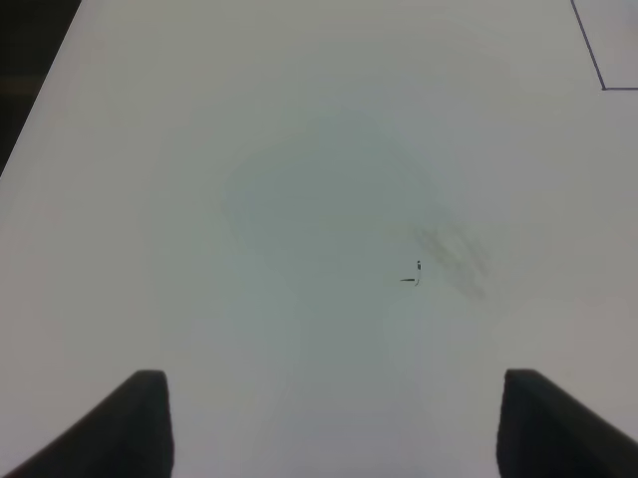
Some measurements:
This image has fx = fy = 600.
Depth to the point at (508, 167), please. Tell me briefly.
Answer: 459 mm.
I need the actual distance from the point at (508, 167) to the point at (613, 295), not the on-screen one. Tell me briefly.
Answer: 121 mm
What is the distance between the camera and the point at (32, 199)? Tell me briefly.
Answer: 439 mm, roughly.
Is distance camera to the point at (72, 128) smaller than 1100 mm?
Answer: yes
Depth of the point at (613, 295) from the viewer? Tell me briefly.
Answer: About 394 mm.
